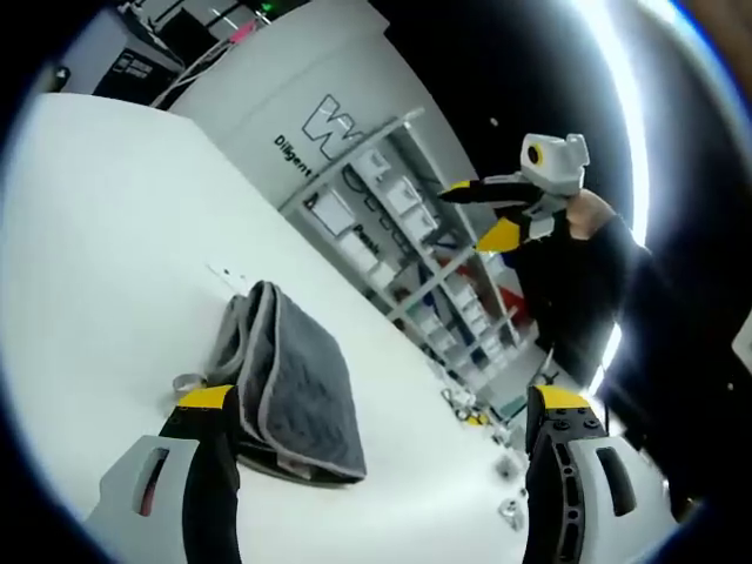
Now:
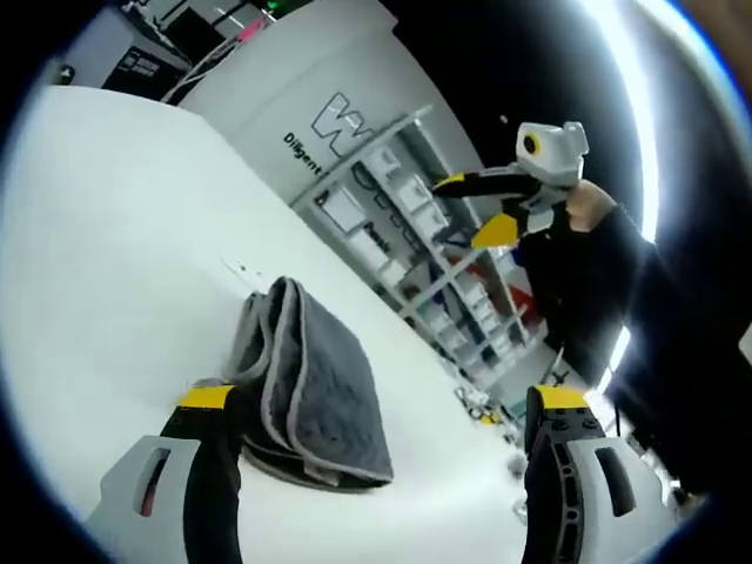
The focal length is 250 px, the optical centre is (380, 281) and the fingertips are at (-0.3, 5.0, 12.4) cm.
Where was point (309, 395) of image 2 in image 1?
[280, 391]
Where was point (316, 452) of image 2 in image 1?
[286, 446]
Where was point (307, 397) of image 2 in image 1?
[278, 394]
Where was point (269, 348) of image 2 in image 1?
[244, 347]
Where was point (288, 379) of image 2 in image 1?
[261, 376]
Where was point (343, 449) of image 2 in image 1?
[312, 443]
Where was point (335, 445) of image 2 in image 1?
[304, 439]
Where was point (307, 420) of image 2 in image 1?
[277, 414]
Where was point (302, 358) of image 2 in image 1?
[275, 357]
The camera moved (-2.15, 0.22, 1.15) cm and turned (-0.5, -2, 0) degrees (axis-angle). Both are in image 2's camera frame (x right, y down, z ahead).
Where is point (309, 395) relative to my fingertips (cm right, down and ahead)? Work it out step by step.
Match in image 1: (280, 391)
Lens distortion: too large to triangulate
Estimated depth ~ 16.8 cm
Right of the camera ~ -5.3 cm
Down from the camera ~ 8.6 cm
Offset = (right, down, depth) - fingertips = (-5.3, 8.6, 16.8) - (-0.3, 5.0, 12.4) = (-5.0, 3.6, 4.4) cm
Between the fingers? no
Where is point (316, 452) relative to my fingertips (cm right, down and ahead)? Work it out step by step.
Match in image 1: (286, 446)
Lens distortion: too large to triangulate
Estimated depth ~ 14.3 cm
Right of the camera ~ -4.5 cm
Down from the camera ~ 12.3 cm
Offset = (right, down, depth) - fingertips = (-4.5, 12.3, 14.3) - (-0.3, 5.0, 12.4) = (-4.2, 7.3, 1.9) cm
Between the fingers? no
